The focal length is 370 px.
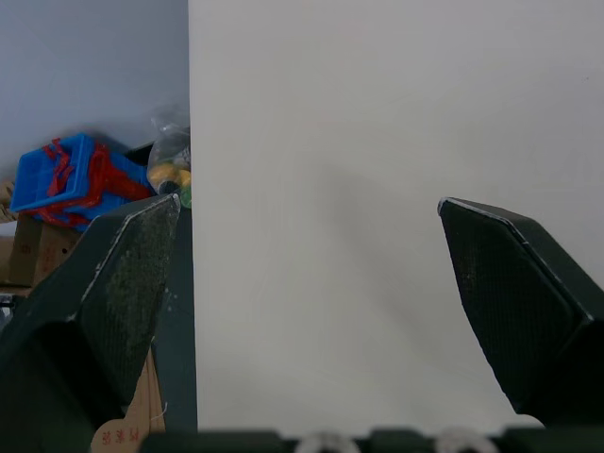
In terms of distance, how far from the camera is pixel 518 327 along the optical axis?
0.221 ft

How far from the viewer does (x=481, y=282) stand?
79 mm

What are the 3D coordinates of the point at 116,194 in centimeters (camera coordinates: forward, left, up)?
(93.8, 47.2, 7.9)

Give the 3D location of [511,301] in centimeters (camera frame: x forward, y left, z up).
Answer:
(6.9, -4.0, -1.4)

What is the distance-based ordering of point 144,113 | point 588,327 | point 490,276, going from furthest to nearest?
point 144,113 > point 490,276 > point 588,327

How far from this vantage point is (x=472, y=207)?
0.086 m

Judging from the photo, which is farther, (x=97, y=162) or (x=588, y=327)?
(x=97, y=162)

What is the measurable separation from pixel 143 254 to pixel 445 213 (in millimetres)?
76

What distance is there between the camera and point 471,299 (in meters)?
0.084

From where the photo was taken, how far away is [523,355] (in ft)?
0.218

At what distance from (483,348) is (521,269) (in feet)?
0.072

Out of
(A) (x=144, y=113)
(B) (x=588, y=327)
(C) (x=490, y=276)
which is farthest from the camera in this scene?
(A) (x=144, y=113)

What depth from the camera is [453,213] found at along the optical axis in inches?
3.74

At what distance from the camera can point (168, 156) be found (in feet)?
2.924

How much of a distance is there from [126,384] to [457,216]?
0.270ft

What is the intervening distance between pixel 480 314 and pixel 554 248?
0.071 feet

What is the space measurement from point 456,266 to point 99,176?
978 mm

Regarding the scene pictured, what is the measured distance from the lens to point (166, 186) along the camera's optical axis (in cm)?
91.2

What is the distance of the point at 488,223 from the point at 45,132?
1.062 metres

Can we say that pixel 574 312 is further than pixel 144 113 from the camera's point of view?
No

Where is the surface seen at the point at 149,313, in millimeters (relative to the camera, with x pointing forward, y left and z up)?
(79, 33, -19)

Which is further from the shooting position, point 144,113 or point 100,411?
point 144,113

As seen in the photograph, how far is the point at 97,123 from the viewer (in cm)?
86.7
